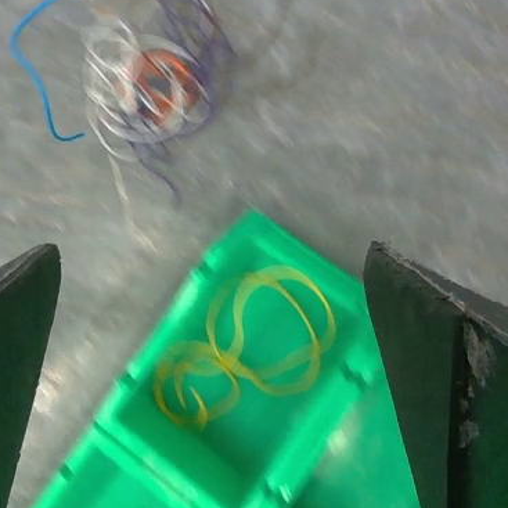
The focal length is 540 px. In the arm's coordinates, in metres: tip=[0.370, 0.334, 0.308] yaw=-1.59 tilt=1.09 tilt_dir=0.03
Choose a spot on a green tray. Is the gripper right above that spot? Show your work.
Green tray: pixel (317, 454)
Going straight down, the gripper lands at: (245, 287)
Gap right in the image ≈ 0.045 m
Gap up in the image ≈ -0.105 m
Image right, in the arm's axes = (cos(yaw), sin(yaw)) = (cos(-1.59), sin(-1.59)) = (-0.019, -1.000)
Image up, in the arm's axes = (-sin(yaw), cos(yaw)) = (1.000, -0.019)
Move = gap right * image right + gap up * image up = 0.045 * (-0.019, -1.000) + (-0.105) * (1.000, -0.019) = (-0.106, -0.043) m
New position = tip + move = (0.370, 0.334) + (-0.106, -0.043) = (0.264, 0.291) m
Length of the move = sqrt((-0.106)^2 + (-0.043)^2) = 0.114 m
Lined up (within 0.02 m)? 0.114 >= 0.02, so no
